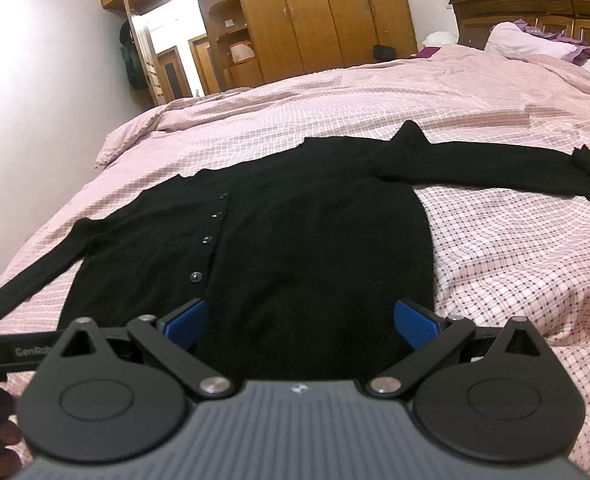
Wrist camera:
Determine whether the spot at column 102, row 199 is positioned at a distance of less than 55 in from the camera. Yes
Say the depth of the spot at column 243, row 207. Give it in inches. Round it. 15 in
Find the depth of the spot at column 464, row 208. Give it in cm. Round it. 27 cm
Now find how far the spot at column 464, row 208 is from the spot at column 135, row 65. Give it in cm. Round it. 342 cm
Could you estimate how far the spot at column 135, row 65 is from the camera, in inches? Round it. 95 in
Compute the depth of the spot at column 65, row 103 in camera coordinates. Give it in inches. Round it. 66 in
